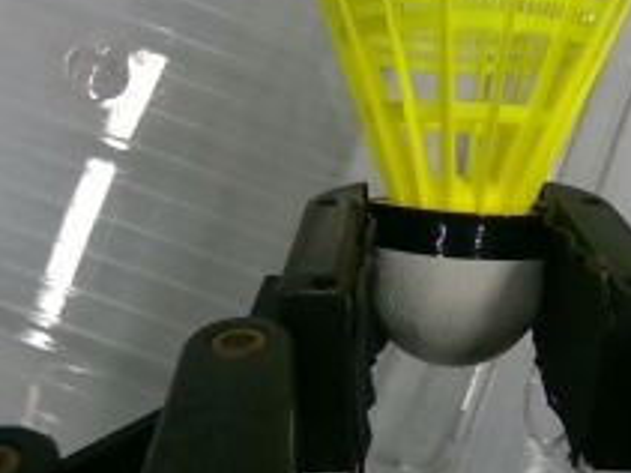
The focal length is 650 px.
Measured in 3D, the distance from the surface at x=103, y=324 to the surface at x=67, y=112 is 58 millimeters.
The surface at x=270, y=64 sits 179 millimeters from the camera.
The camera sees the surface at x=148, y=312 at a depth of 184 millimeters.
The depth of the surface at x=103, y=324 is 185 millimeters.
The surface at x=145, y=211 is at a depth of 183 millimeters.
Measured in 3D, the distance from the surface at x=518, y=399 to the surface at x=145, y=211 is 116 millimeters.
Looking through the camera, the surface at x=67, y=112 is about 182 millimeters away.
